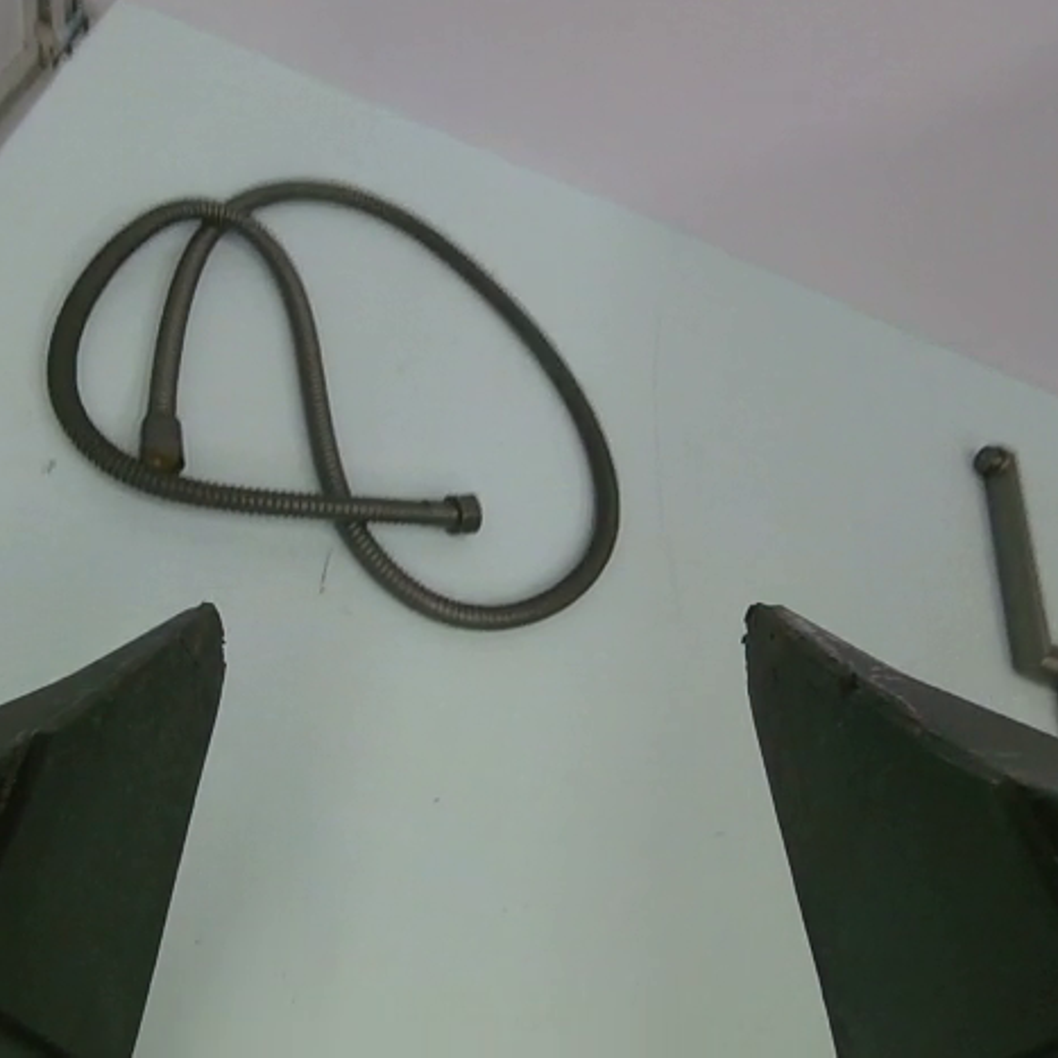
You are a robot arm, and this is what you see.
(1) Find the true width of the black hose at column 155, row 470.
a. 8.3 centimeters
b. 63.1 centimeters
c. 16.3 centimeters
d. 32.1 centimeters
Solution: d.
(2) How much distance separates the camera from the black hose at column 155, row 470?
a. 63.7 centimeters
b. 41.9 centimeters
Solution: b.
